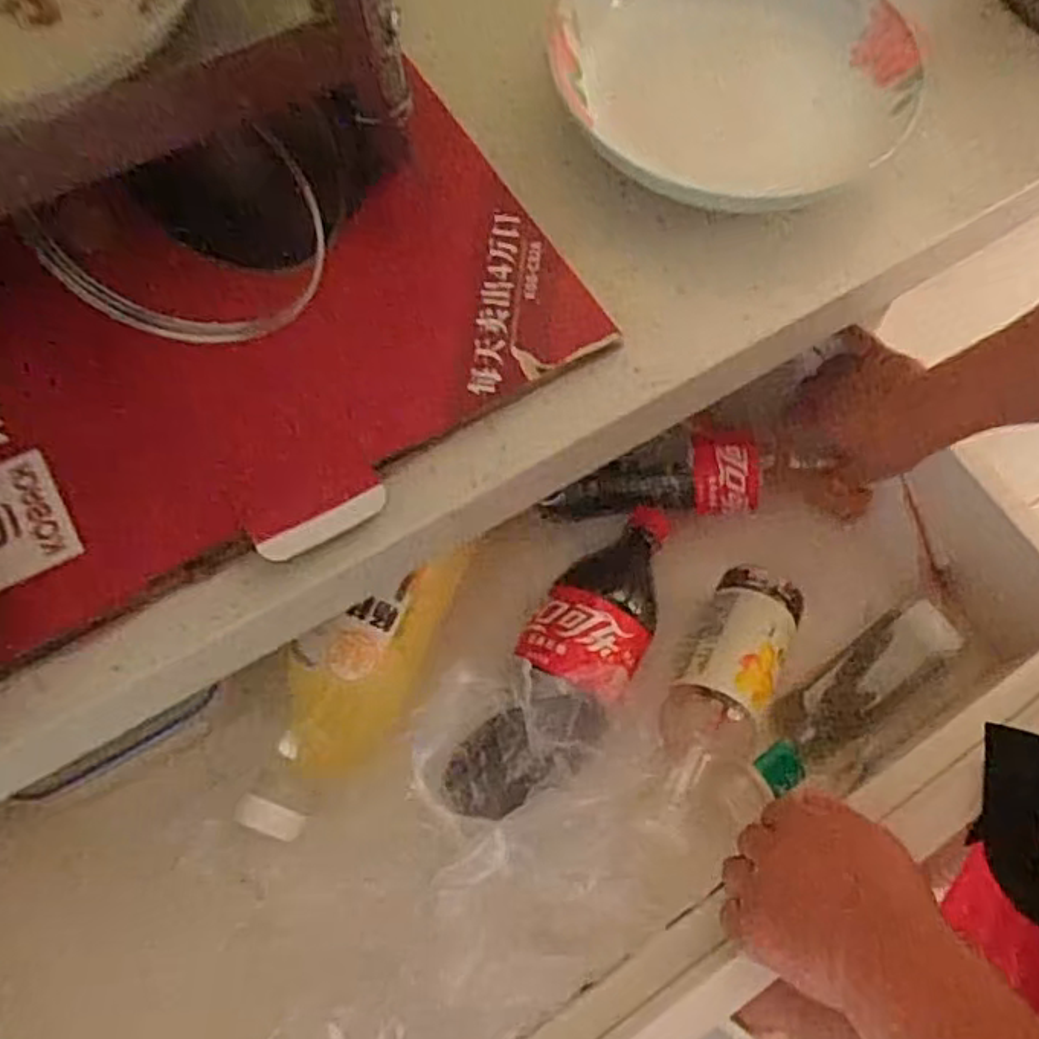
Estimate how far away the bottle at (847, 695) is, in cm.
58.8
